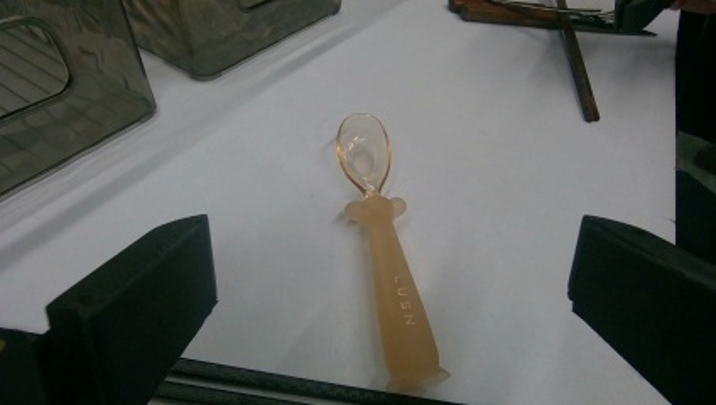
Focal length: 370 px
Please report the distance between the lens and the spot at pixel column 53, row 243.
Estimated at 143mm.
Camera-wise, the spot at pixel column 173, row 122 or the spot at pixel column 554, row 328, which is closer?
The spot at pixel column 554, row 328 is in front.
Which object lies further away from the lens, the spot at pixel column 245, row 206 or the spot at pixel column 438, row 331?
the spot at pixel column 245, row 206
Order the spot at pixel column 44, row 110 and the spot at pixel column 475, row 78 by distance to the camera: which is closest?
I'd say the spot at pixel column 44, row 110.
